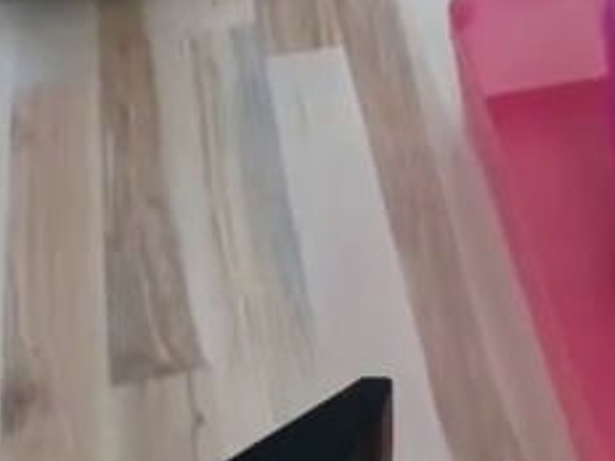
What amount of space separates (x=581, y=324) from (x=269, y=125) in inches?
7.76

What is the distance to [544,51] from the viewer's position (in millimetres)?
447

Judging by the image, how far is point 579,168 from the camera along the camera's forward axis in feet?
1.397

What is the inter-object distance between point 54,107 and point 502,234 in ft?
0.816

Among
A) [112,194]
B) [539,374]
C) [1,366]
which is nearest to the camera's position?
[539,374]

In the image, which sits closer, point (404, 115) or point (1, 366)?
point (1, 366)

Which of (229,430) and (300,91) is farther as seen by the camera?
(300,91)

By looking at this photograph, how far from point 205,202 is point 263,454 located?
36.7cm

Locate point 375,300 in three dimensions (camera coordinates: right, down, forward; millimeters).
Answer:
(32, 32, 398)

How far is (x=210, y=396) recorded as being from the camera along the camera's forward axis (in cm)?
38.3

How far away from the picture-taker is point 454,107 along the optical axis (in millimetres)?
463

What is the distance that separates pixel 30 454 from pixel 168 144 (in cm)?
16.9

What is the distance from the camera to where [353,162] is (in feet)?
1.471

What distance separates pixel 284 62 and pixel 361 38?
0.046 meters

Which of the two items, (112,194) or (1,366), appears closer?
(1,366)

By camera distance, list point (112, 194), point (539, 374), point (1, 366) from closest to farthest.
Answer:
point (539, 374)
point (1, 366)
point (112, 194)

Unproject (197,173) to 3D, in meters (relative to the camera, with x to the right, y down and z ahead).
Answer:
(-0.052, -0.028, 0.458)

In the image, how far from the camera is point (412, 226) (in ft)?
1.376

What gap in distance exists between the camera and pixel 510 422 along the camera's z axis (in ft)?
1.156

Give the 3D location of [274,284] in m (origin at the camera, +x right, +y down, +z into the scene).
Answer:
(-0.013, 0.025, 0.411)

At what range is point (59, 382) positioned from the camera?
398mm

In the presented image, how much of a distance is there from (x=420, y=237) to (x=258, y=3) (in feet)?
0.642

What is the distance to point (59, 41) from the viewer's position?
52.9cm
